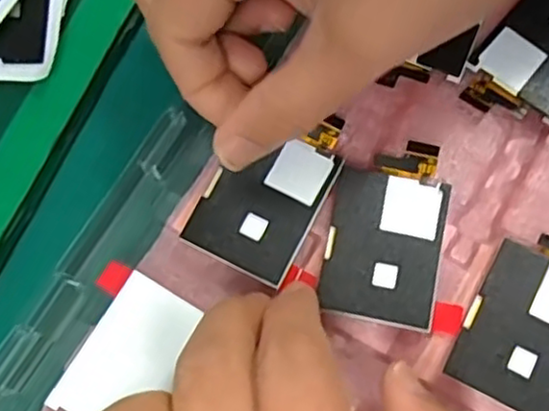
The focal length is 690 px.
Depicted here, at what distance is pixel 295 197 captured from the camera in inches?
8.71

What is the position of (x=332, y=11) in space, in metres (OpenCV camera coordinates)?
(0.015, -0.050, 0.176)

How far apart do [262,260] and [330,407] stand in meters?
0.068

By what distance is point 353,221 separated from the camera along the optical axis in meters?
0.217

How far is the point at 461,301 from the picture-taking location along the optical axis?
214mm

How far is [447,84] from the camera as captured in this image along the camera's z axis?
0.232m

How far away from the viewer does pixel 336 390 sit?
158mm

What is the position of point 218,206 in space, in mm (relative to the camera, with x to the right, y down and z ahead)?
(-18, 0, 221)

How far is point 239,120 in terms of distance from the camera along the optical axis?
0.205 m

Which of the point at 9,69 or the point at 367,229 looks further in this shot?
the point at 9,69

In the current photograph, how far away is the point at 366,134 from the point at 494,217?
0.050 meters

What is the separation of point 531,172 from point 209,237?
106mm

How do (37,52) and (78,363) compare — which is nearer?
(78,363)

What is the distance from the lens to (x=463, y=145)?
0.742 feet

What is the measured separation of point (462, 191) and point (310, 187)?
0.050 m

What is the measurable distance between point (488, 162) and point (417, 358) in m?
0.068

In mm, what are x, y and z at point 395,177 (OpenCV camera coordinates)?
(39, -9, 221)

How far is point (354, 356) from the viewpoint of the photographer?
21.4 centimetres

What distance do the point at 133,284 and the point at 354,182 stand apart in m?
0.077

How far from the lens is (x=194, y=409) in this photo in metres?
0.160
